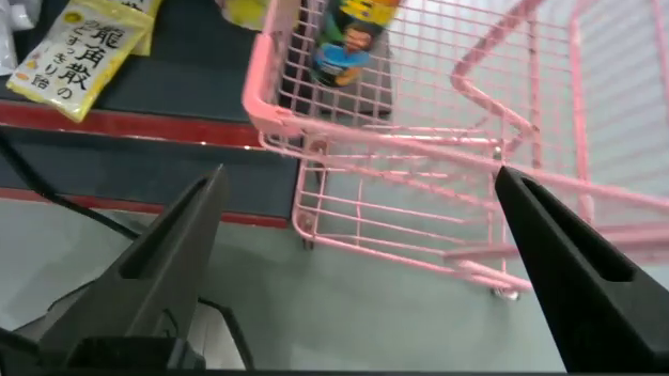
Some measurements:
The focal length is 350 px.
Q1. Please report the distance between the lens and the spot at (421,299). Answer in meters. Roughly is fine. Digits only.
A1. 0.96

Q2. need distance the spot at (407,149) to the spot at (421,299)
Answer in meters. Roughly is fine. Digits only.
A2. 0.78

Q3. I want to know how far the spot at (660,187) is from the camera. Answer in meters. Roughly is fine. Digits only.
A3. 1.10

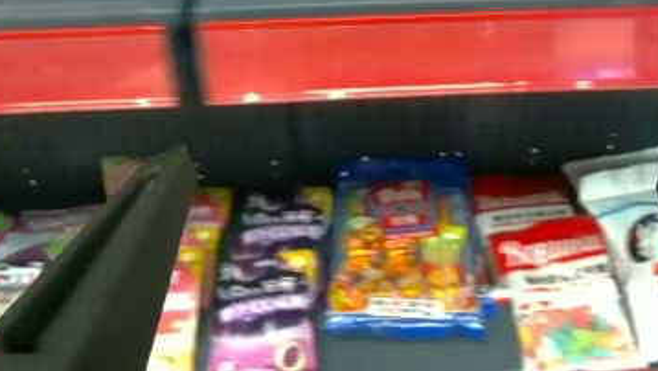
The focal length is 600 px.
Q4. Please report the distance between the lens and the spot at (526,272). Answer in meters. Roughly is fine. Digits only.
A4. 0.62

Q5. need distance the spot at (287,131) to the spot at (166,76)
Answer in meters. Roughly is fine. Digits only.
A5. 0.42

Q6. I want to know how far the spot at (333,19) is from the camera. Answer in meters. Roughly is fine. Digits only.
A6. 0.29

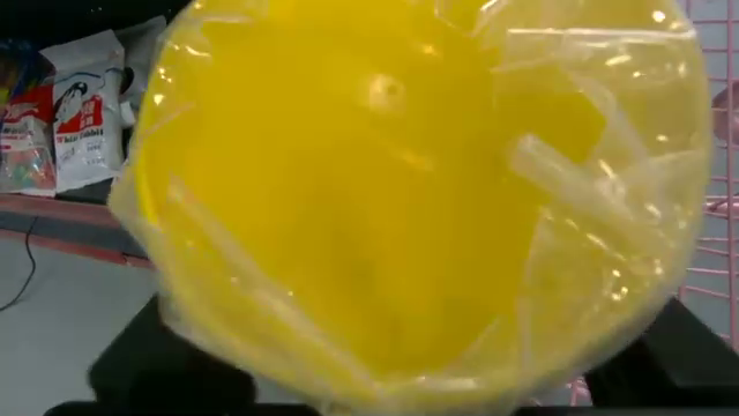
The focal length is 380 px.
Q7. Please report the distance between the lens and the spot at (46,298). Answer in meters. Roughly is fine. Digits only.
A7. 1.24

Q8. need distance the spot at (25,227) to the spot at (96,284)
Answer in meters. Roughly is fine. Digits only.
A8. 0.31

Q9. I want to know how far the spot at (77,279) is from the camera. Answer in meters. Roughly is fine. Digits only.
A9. 1.21

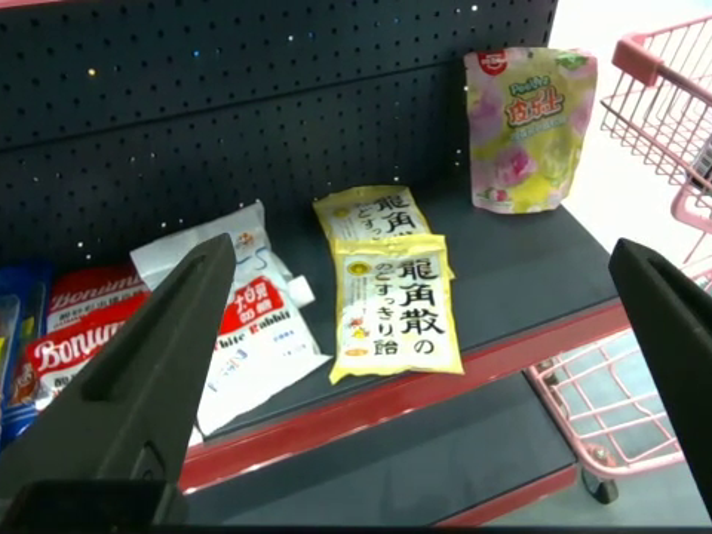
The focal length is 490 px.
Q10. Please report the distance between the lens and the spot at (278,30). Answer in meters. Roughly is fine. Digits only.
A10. 0.53

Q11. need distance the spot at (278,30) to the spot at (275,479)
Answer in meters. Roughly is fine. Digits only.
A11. 0.67

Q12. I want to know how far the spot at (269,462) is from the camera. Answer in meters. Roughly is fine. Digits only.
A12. 0.48

